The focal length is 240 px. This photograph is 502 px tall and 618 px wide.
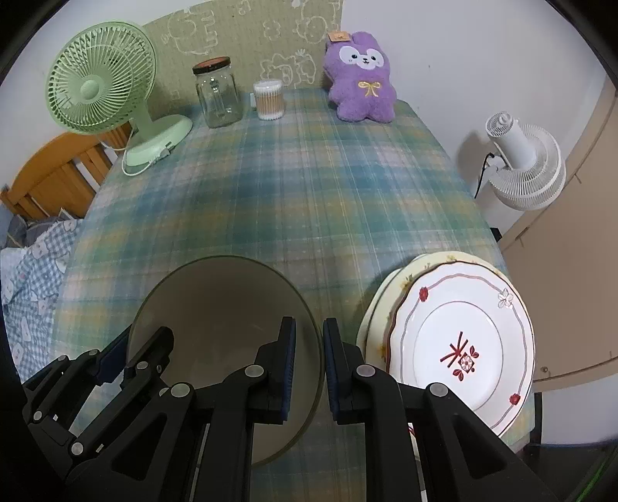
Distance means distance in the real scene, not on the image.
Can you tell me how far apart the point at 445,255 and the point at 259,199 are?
23.5 centimetres

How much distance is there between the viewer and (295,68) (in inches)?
15.85

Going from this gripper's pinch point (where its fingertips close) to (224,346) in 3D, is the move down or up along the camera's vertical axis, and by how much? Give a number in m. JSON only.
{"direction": "down", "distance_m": 0.022}

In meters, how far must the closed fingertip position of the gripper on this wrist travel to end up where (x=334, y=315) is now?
0.107

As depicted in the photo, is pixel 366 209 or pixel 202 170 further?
pixel 202 170

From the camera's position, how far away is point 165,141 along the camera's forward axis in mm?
363

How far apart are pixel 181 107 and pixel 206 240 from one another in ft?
1.474

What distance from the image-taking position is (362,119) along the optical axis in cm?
38.9

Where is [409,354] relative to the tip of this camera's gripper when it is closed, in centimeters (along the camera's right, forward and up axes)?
(8.3, 4.6, -3.8)

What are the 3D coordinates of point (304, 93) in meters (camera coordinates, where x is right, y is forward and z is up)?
(-0.007, 0.441, 0.392)

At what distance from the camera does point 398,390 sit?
0.066m

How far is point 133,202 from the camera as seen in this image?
0.313 metres

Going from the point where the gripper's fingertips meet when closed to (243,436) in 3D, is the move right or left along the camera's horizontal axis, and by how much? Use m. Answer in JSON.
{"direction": "left", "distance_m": 0.018}

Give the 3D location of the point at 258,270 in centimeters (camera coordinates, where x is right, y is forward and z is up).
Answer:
(-2.9, 14.1, -0.3)

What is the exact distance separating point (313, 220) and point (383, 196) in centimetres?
10.5

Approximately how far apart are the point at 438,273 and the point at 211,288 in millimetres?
190

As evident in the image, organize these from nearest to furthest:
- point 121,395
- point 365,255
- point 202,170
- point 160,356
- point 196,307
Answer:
point 121,395 → point 160,356 → point 196,307 → point 365,255 → point 202,170

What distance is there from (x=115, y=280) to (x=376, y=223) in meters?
0.359

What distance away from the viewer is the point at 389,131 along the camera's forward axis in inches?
15.06

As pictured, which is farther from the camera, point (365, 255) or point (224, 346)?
point (365, 255)

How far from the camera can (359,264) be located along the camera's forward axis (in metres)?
0.257

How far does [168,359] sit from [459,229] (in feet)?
1.165

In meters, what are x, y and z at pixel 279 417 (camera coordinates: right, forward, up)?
(-0.009, 0.064, -0.048)

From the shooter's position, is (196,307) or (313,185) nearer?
(196,307)

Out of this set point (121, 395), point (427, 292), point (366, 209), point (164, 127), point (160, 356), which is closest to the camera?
point (121, 395)

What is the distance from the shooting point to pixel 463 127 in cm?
52.7

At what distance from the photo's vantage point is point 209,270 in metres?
0.148
